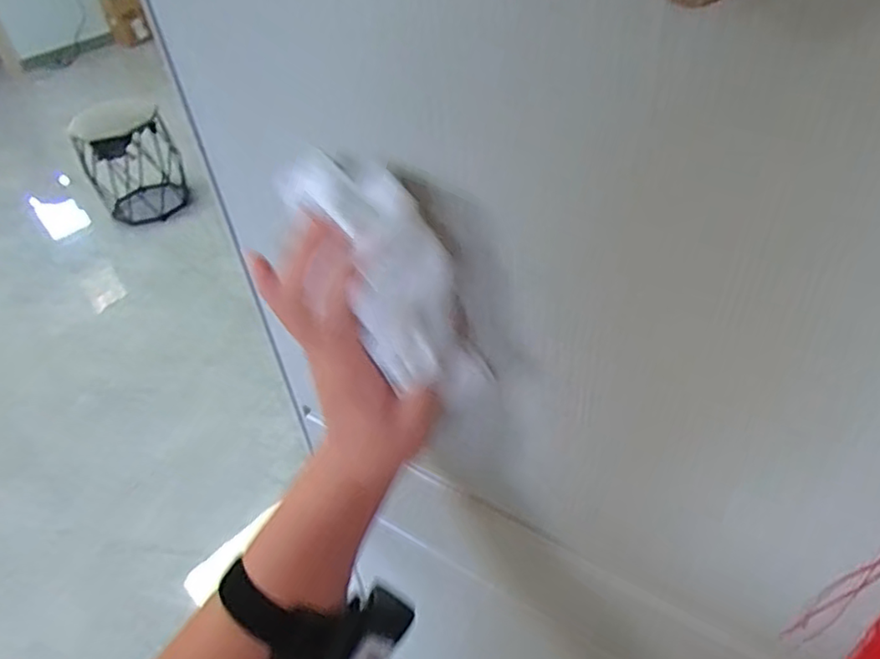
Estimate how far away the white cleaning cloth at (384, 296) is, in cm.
28.8
